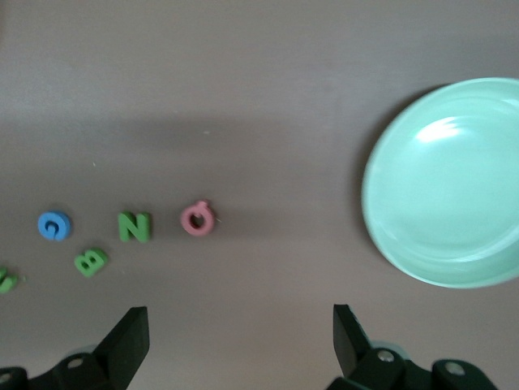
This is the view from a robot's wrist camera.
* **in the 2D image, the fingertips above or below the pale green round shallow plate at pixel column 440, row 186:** below
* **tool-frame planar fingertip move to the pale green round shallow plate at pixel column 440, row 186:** right: 0.190 meters, then up: 0.052 meters
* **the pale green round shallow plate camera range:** 0.309 meters
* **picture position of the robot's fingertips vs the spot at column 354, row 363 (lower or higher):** higher
